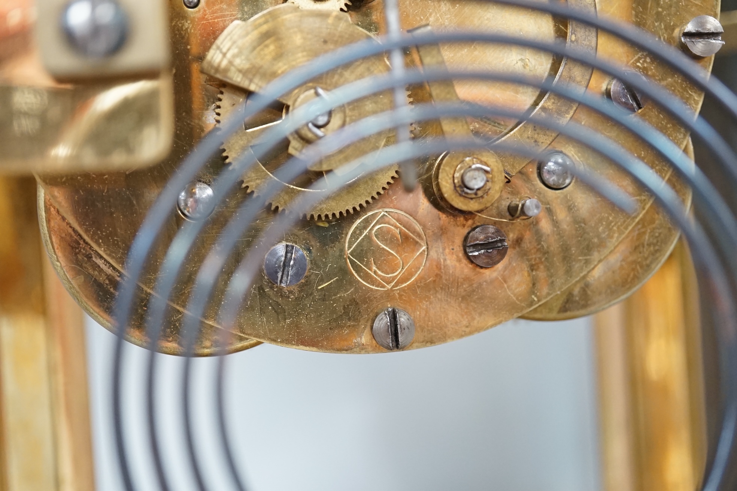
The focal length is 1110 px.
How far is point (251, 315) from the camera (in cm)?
13.7
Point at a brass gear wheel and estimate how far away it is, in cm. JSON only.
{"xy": [258, 73], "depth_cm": 13.0}
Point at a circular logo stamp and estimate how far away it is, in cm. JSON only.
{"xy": [386, 249], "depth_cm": 13.9}
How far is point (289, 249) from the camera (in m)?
0.137
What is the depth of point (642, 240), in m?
0.153
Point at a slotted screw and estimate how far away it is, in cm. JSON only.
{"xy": [486, 246], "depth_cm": 14.0}
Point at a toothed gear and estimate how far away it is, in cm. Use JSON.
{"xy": [290, 192], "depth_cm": 13.5}
